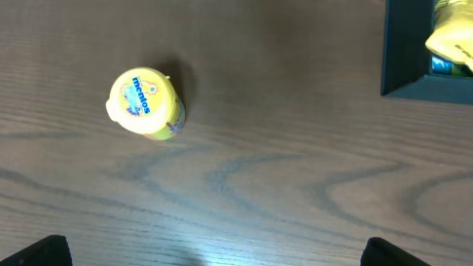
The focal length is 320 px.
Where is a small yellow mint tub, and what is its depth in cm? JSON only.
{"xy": [144, 103], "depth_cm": 26.2}
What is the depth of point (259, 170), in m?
0.345
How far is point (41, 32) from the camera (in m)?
0.370
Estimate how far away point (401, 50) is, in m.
0.319
